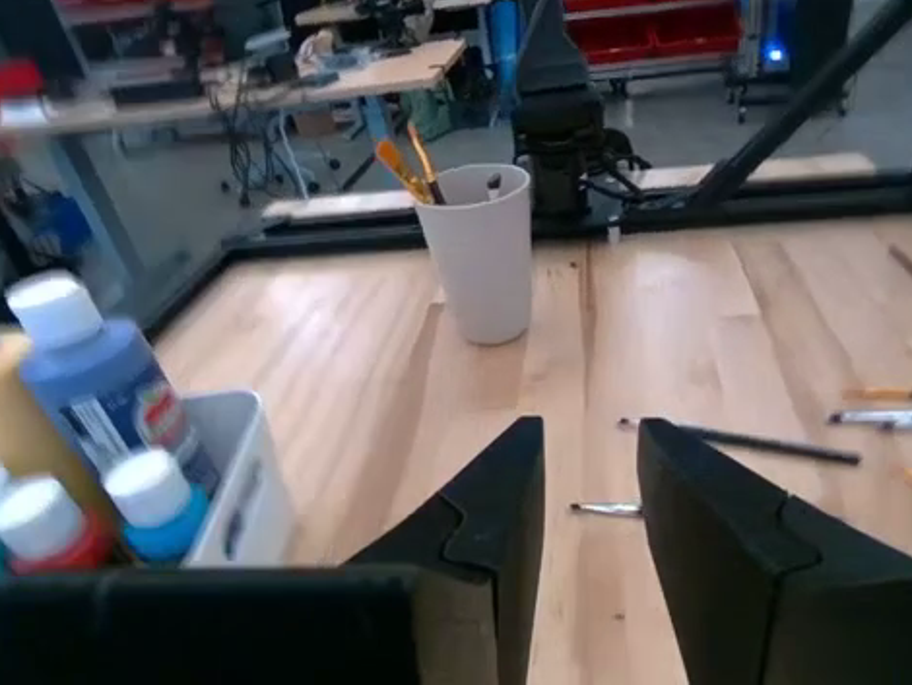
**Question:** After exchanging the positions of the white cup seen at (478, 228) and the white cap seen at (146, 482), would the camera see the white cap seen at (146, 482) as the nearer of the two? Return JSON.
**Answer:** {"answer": "no"}

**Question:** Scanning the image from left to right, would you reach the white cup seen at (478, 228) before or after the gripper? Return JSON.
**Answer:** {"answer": "before"}

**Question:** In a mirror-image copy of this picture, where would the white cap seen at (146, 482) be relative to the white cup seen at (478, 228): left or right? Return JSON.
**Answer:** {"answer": "right"}

